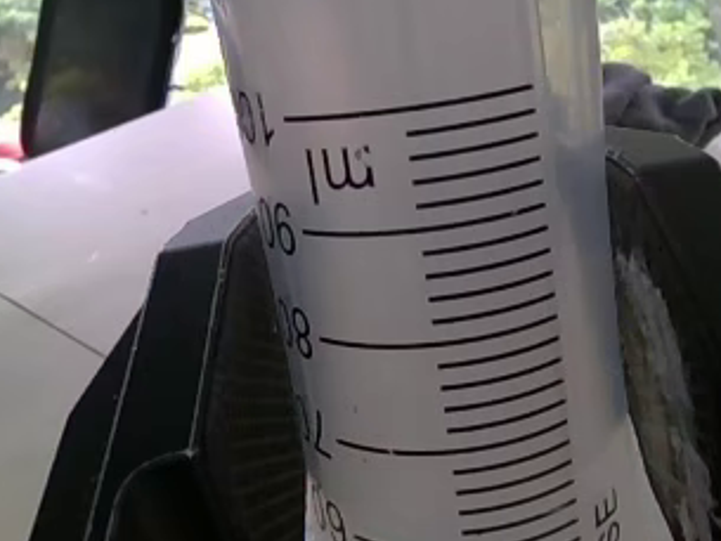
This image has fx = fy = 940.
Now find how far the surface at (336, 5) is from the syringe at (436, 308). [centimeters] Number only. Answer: 2.8
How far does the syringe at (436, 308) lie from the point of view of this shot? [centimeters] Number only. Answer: 8.3
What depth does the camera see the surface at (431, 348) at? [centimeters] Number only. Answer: 8.5
